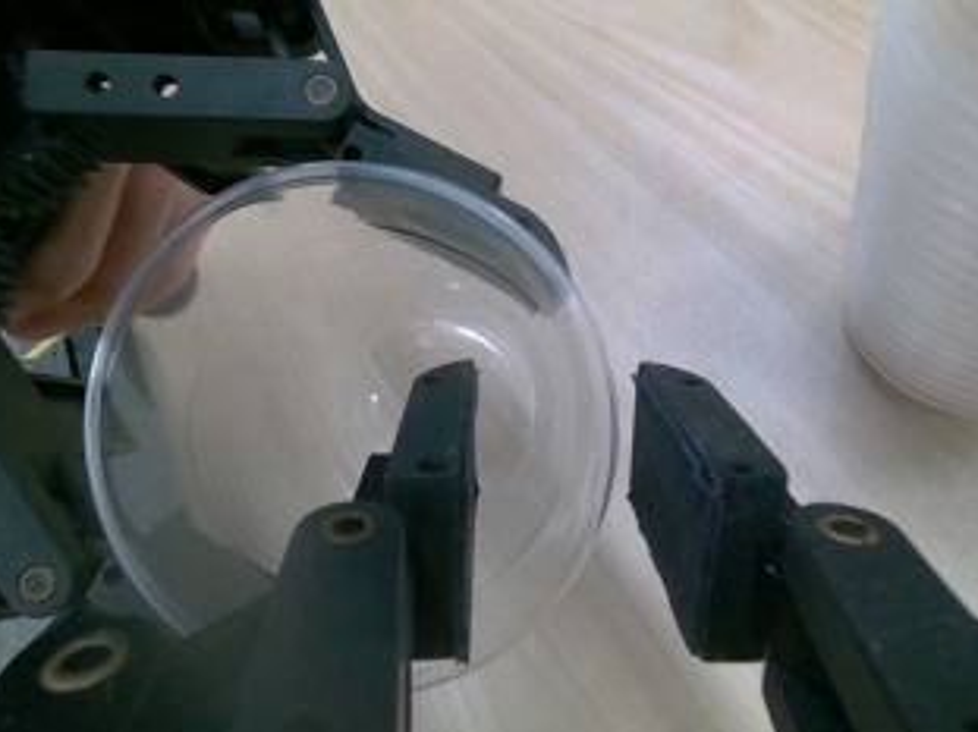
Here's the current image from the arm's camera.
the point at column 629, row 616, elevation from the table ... 0.000 m
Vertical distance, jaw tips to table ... 0.079 m
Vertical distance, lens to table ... 0.179 m
